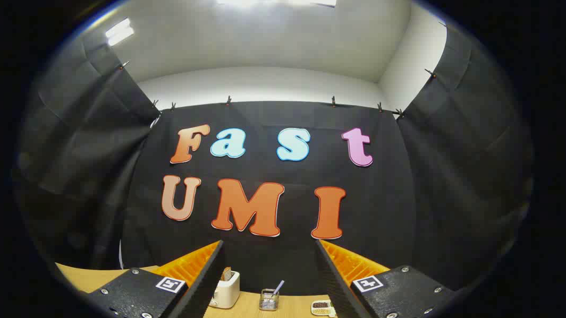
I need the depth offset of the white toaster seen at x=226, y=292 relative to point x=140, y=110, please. -56.2 cm.
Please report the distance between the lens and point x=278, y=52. 167.2 cm.
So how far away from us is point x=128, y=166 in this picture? 81.2 cm.
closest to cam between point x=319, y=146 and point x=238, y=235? Point x=238, y=235.
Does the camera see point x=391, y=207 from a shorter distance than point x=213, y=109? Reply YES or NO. YES.
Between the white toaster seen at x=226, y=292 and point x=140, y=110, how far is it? 141.2 cm.
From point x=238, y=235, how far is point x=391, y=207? 75.6 cm.
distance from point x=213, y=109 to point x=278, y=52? 128.0 cm.
